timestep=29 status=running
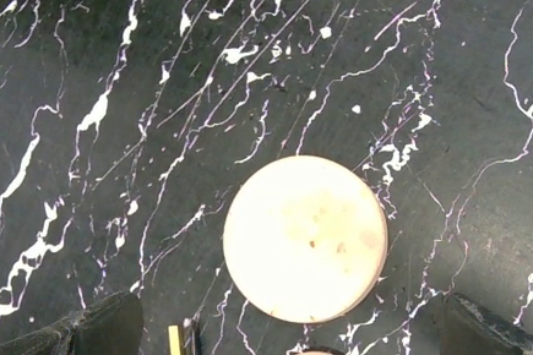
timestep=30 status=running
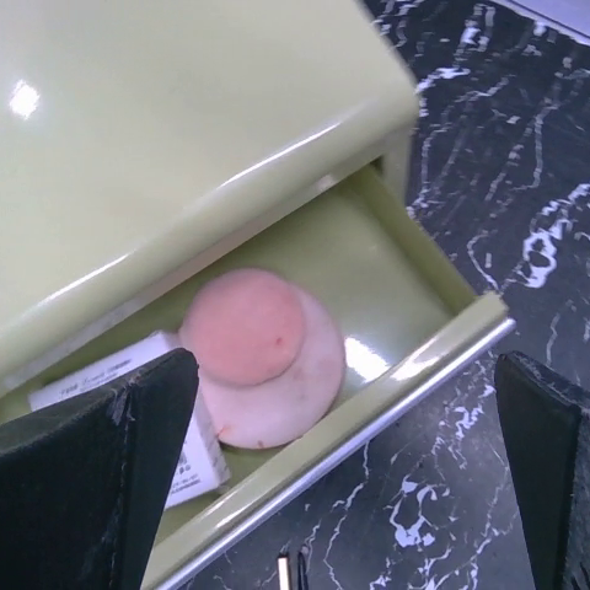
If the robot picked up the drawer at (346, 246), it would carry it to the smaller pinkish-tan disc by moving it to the left in the frame.
